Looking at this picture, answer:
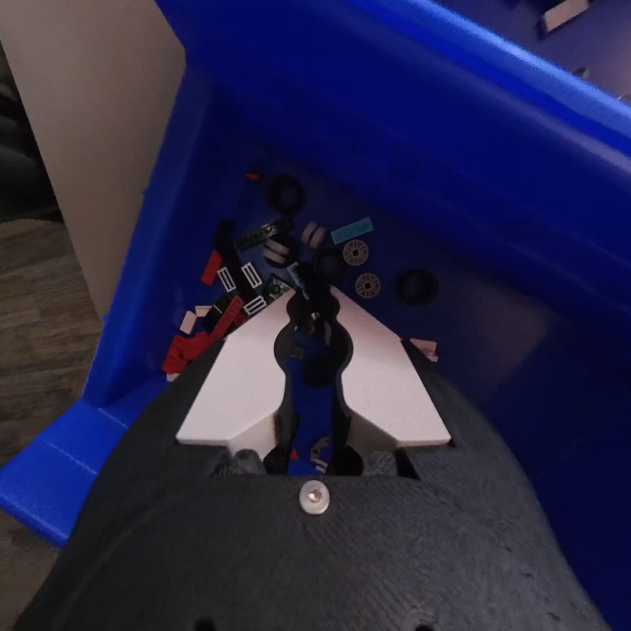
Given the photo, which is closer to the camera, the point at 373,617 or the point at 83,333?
the point at 373,617

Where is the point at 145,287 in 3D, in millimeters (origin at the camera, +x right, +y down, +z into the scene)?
(-92, -15, 143)

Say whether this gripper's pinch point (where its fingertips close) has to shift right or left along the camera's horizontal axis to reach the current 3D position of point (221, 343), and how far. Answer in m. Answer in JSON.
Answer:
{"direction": "left", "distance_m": 0.032}

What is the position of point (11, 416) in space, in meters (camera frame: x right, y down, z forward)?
(-1.633, 0.545, 1.423)

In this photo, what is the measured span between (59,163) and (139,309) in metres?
0.139

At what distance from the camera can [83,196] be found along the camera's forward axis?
0.191m

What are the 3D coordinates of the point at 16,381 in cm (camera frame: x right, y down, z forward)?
(-153.2, 33.6, 135.9)

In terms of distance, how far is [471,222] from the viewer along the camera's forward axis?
109 millimetres

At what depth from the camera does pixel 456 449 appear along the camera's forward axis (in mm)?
63

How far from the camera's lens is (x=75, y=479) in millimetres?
134

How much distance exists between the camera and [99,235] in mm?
196

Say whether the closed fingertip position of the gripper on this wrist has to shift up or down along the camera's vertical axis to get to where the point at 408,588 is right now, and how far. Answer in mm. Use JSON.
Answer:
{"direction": "down", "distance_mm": 56}

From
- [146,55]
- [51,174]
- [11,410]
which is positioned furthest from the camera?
[11,410]

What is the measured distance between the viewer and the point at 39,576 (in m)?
1.640

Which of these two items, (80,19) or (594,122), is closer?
(594,122)

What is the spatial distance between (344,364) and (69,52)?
0.857 feet

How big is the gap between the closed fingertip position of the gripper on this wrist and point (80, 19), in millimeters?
221

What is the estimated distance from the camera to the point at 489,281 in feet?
0.503

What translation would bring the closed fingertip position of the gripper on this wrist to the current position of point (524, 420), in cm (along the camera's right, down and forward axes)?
(13.3, 8.1, 1.4)

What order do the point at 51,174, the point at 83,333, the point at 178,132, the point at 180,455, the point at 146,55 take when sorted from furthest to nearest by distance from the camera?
the point at 83,333
the point at 51,174
the point at 146,55
the point at 178,132
the point at 180,455

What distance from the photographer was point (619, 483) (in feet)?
0.451

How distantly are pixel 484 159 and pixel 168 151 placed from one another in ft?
0.425

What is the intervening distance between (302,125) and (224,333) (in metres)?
0.134

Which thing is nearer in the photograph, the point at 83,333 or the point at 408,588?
the point at 408,588

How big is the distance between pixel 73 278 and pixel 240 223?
1422 mm

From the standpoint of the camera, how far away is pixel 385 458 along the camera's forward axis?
60 mm

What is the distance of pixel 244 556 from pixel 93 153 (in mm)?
249
